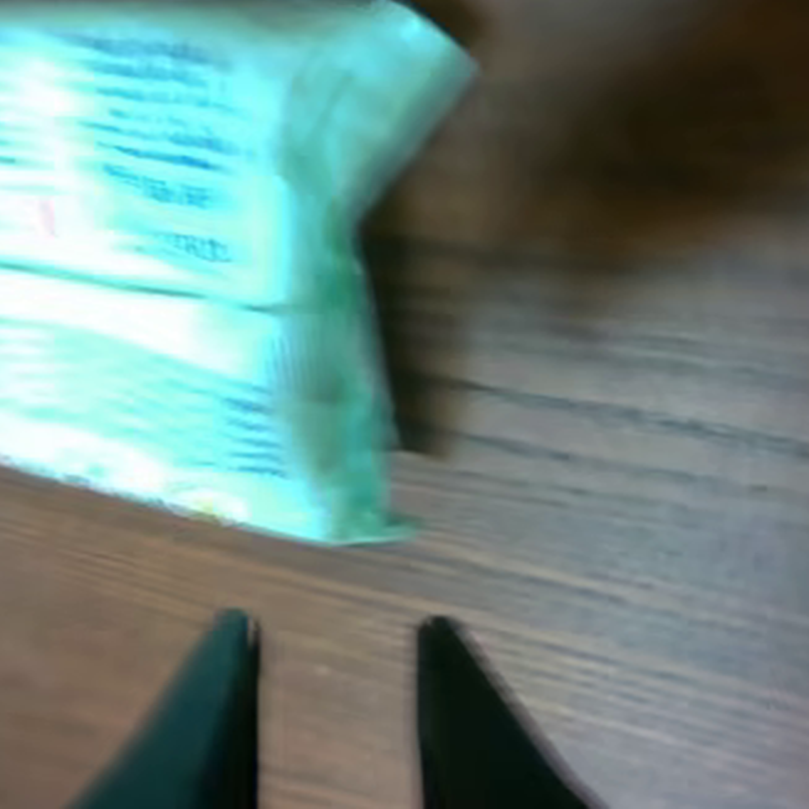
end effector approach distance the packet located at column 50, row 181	2.9cm.
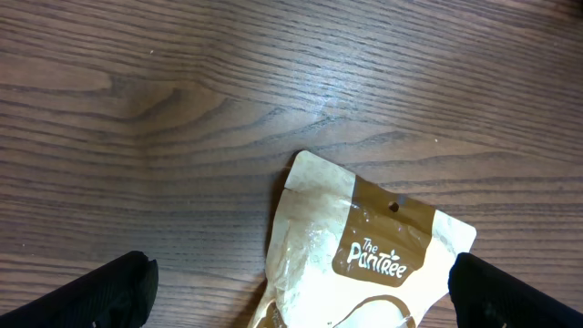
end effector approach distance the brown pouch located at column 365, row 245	7.7cm.
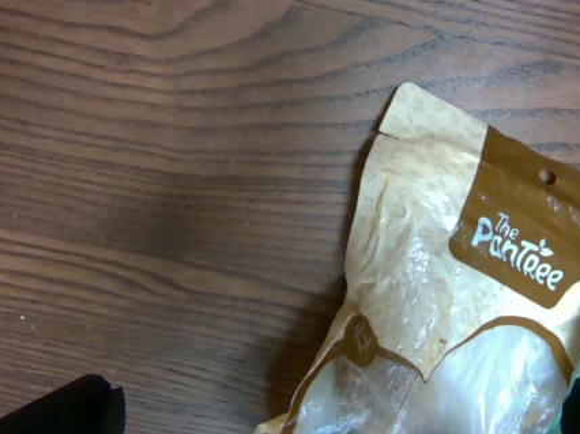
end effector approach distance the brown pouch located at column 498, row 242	9.3cm.
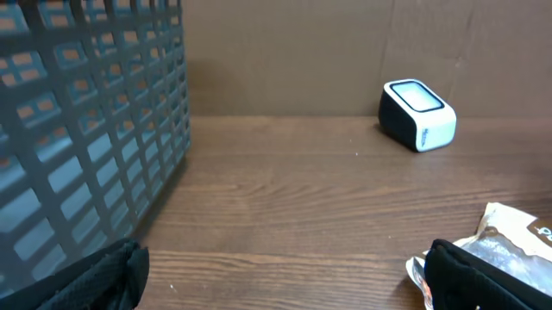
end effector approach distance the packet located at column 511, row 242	13.1cm.
